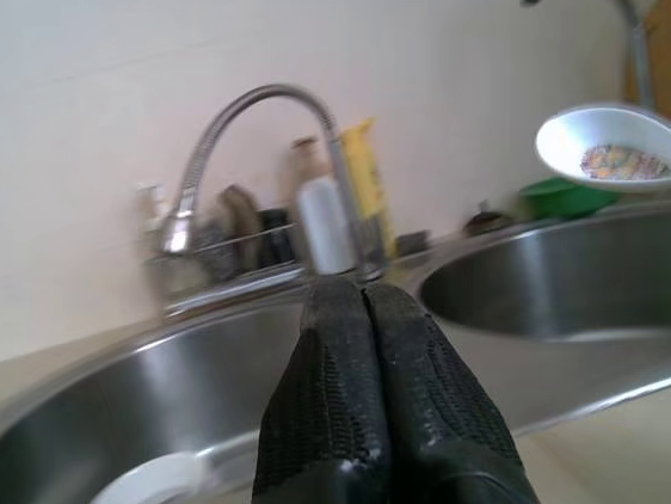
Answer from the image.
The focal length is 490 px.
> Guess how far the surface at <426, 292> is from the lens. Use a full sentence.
The surface at <426, 292> appears at a camera distance of 54.4 centimetres.
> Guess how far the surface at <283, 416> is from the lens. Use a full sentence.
The surface at <283, 416> appears at a camera distance of 6.3 centimetres.
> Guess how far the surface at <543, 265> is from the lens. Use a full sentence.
The surface at <543, 265> appears at a camera distance of 62.7 centimetres.
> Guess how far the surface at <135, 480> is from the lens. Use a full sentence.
The surface at <135, 480> appears at a camera distance of 49.7 centimetres.
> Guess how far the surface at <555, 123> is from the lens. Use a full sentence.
The surface at <555, 123> appears at a camera distance of 26.3 centimetres.
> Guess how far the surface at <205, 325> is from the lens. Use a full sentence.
The surface at <205, 325> appears at a camera distance of 59.3 centimetres.
